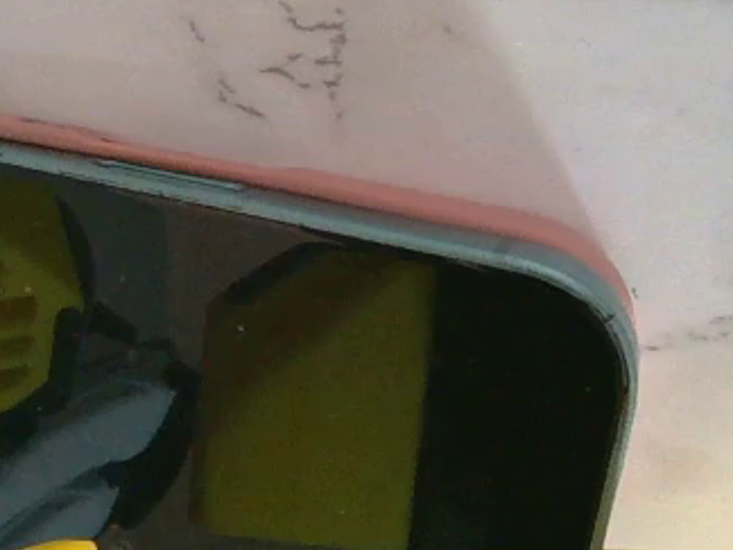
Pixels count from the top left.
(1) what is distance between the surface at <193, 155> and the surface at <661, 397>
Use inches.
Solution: The straight-line distance between the surface at <193, 155> and the surface at <661, 397> is 2.4in.
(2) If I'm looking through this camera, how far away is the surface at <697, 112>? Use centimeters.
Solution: From where the picture was taken, the surface at <697, 112> is about 9.1cm away.
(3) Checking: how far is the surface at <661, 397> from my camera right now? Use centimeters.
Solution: The z-distance from the camera to the surface at <661, 397> is 10.0cm.
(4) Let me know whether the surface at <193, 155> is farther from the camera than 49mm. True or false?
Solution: True.
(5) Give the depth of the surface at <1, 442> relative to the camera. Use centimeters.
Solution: From the viewpoint of this photo, the surface at <1, 442> is 11.3cm away.
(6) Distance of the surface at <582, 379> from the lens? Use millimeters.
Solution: In camera coordinates, the surface at <582, 379> has a depth of 90mm.
